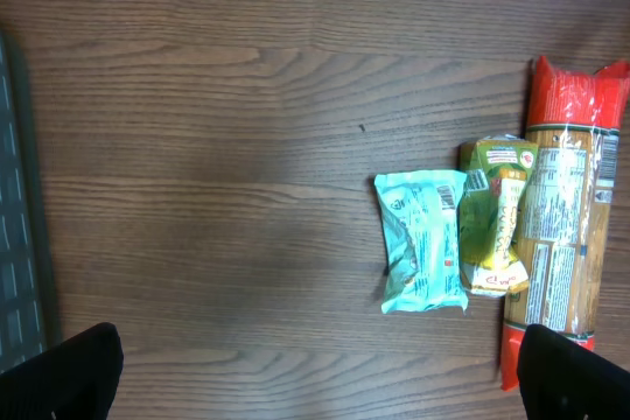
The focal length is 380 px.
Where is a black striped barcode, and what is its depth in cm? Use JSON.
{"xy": [609, 155], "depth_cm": 32.5}
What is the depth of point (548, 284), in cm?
32.8
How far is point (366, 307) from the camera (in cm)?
36.5
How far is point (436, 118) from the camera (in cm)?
35.4
